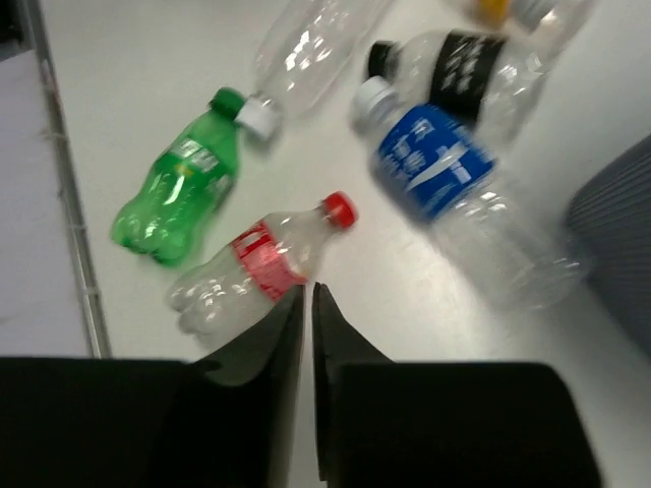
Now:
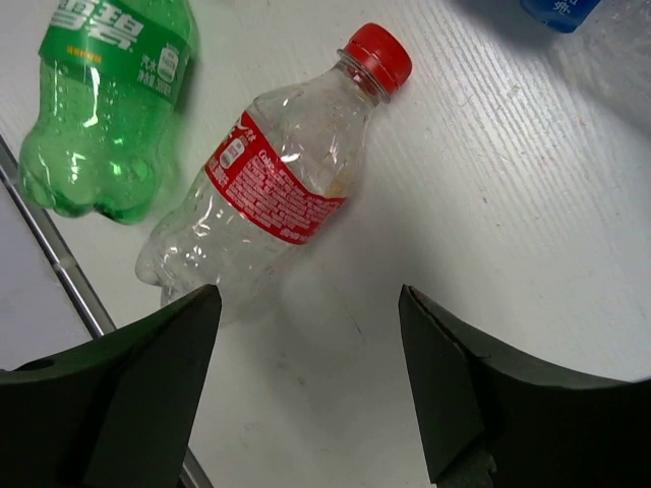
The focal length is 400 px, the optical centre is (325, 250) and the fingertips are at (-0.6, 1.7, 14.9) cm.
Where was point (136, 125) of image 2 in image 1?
[194, 212]
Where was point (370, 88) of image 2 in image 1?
[333, 224]
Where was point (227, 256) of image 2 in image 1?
[230, 299]
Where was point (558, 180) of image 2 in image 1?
[427, 296]
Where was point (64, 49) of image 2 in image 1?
[172, 165]
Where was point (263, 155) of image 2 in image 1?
[269, 244]
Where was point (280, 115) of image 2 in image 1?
[280, 226]
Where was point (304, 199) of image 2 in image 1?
[283, 274]
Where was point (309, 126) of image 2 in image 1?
[295, 236]
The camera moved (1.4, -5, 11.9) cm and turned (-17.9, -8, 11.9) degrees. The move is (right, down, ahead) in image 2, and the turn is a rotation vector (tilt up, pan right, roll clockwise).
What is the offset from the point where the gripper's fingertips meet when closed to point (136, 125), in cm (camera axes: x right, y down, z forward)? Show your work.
Match in image 1: (194, 212)
Lens distortion: small
Corrected for the turn = (194, 212) rotated by (17.9, 8, -11.9) degrees = (228, 107)
Disparity in x = 228 - 136 = 92 px
Pixels from centre = 228 - 325 = -97 px
Depth = (focal length * move right - pixels from centre * move ahead) / disparity = (400 * 1.4 - (-97) * 11.9) / 92 = (560 - (-1154.3)) / 92 = 1714.3 / 92 = 18.6 cm
Right of the camera = (x - centre x) * depth / focal length = (136 - 325) * 18.6 / 400 = -8.8 cm
Down from the camera = (y - centre y) * depth / focal length = (125 - 250) * 18.6 / 400 = -5.8 cm
Offset = (right, down, depth) - fingertips = (-8.8, -5.8, 18.6) - (-0.6, 1.7, 14.9) = (-8.2, -7.5, 3.7) cm
Between the fingers? no
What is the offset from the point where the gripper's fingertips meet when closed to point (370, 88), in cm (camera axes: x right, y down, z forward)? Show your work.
Match in image 1: (333, 224)
Lens distortion: small
Corrected for the turn = (333, 224) rotated by (17.9, 8, -11.9) degrees = (372, 84)
Disparity in y = 84 - 88 = -4 px, too small to triangulate
Depth ≈ 17.3 cm
Right of the camera = (x - centre x) * depth / focal length = (370 - 325) * 17.3 / 400 = 1.9 cm
Down from the camera = (y - centre y) * depth / focal length = (88 - 250) * 17.3 / 400 = -7.0 cm
Offset = (right, down, depth) - fingertips = (1.9, -7.0, 17.3) - (-0.6, 1.7, 14.9) = (2.5, -8.7, 2.4) cm
Between the fingers? no
